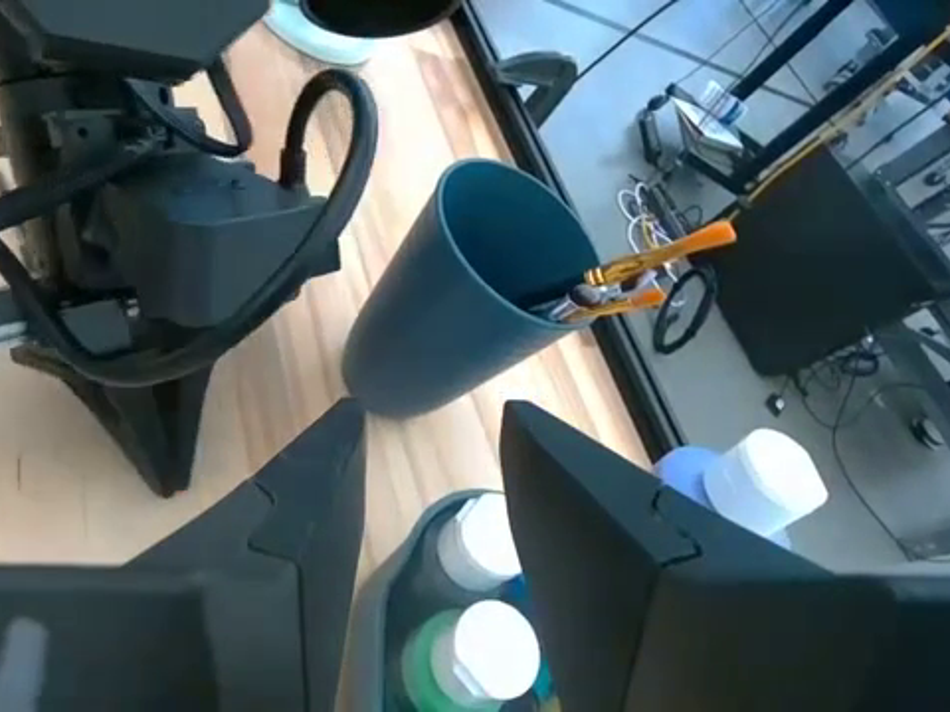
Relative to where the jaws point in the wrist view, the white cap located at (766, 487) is 0.05 m down.
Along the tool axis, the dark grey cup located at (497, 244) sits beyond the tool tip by 0.21 m.
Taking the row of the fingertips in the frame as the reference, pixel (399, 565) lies below it.
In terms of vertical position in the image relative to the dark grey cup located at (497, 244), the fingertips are further down.
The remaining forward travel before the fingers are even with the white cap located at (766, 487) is 0.07 m.
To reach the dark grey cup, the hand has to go right.
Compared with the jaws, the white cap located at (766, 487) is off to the right.
